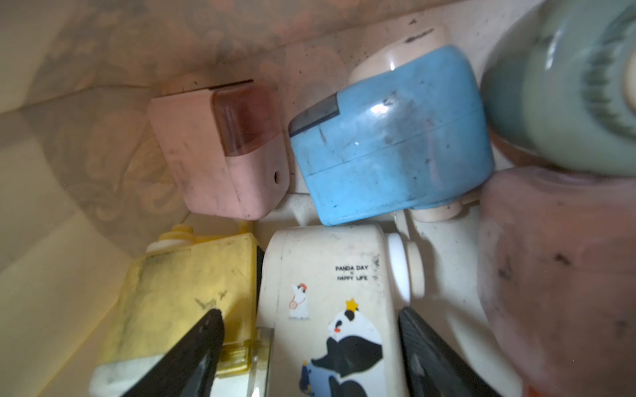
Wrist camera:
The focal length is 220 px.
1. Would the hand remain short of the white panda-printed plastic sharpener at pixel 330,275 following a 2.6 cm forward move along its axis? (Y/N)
N
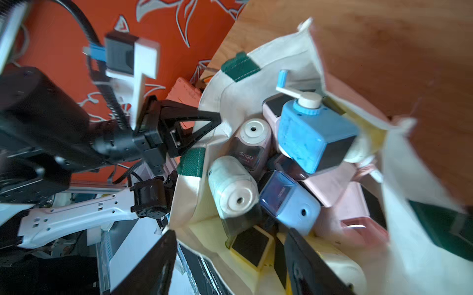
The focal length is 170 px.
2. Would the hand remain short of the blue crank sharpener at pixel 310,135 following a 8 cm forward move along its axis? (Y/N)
Y
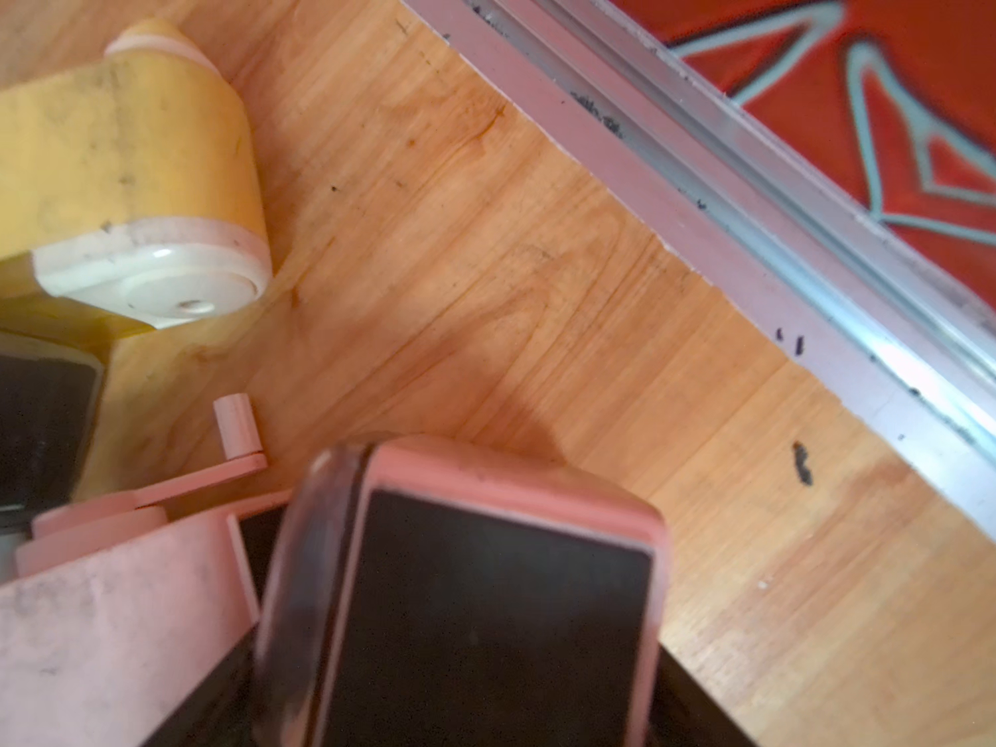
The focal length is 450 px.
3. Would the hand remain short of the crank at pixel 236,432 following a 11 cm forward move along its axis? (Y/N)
N
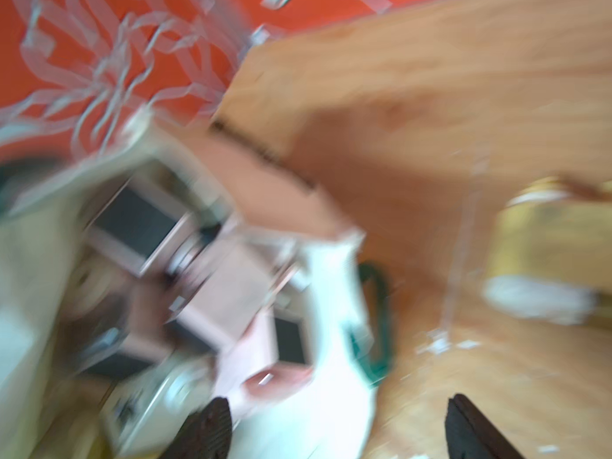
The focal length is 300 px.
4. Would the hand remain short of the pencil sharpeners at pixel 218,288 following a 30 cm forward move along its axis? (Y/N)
N
